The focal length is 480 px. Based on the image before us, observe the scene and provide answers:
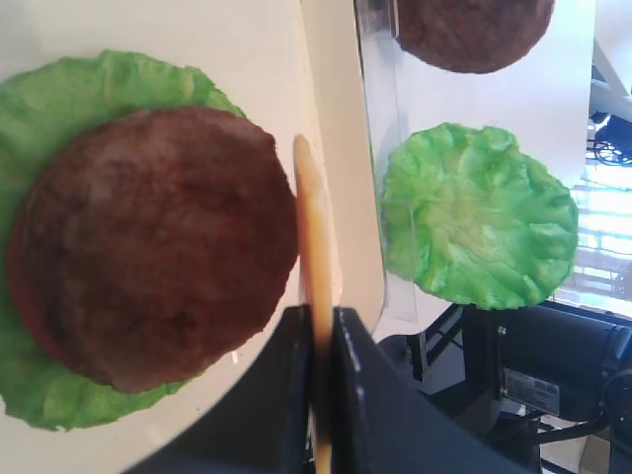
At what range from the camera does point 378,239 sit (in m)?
0.265

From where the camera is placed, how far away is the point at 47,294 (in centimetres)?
13.0

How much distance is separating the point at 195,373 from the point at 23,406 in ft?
0.162

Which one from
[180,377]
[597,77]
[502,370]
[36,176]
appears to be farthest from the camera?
[597,77]

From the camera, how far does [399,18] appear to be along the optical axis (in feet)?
0.837

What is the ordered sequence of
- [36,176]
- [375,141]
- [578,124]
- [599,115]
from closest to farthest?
[36,176] → [375,141] → [578,124] → [599,115]

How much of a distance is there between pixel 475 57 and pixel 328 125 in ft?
0.260

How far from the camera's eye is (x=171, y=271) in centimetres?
14.9

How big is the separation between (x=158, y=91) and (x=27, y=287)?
0.230ft

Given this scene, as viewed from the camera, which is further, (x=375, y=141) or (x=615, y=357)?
(x=615, y=357)

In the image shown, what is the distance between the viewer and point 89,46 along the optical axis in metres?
0.162

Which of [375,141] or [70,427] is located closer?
[70,427]

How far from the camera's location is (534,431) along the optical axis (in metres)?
0.491

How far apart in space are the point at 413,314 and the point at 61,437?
19.6 cm

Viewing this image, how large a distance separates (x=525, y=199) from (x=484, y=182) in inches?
0.92

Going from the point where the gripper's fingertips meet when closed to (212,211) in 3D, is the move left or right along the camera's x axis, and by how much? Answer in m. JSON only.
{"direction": "left", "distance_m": 0.035}

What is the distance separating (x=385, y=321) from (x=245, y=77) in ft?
0.616

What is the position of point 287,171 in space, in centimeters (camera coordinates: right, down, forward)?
(-1.4, -2.2, 23.5)

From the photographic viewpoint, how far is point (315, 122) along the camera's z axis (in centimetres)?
24.5

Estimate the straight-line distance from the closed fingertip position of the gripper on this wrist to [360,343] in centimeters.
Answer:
2.6

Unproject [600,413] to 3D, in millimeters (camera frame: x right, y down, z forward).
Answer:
(242, 169, 416)

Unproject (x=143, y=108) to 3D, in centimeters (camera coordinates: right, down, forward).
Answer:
(-5.5, -3.4, 15.4)

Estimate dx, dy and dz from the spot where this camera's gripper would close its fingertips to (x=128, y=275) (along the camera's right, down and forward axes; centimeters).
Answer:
(-5.5, -1.1, 1.8)

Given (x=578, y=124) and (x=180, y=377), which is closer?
(x=180, y=377)

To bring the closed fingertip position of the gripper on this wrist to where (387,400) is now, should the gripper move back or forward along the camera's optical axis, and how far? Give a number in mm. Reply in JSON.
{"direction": "back", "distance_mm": 45}

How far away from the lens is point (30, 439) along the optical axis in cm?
16.8

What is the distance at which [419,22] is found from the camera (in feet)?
0.820
